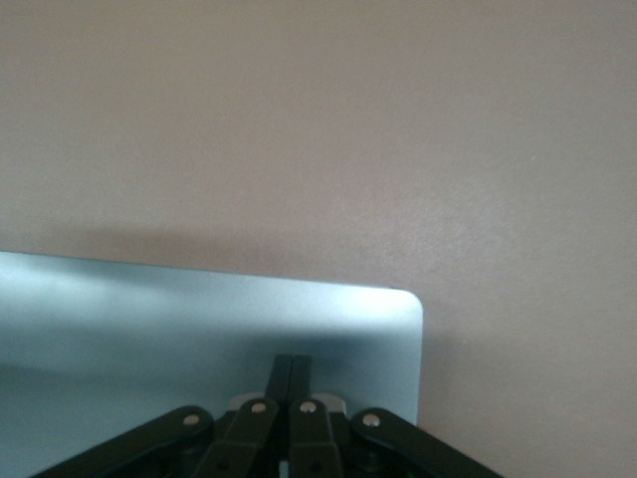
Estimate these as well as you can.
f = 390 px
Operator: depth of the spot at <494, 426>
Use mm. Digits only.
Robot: 173
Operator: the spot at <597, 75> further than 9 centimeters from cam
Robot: Yes
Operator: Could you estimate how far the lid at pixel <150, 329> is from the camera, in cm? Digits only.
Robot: 19.2
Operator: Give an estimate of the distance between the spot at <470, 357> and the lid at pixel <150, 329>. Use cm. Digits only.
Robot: 15.6
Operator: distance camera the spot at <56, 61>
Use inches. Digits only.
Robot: 9.2
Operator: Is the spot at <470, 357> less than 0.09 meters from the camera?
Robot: No
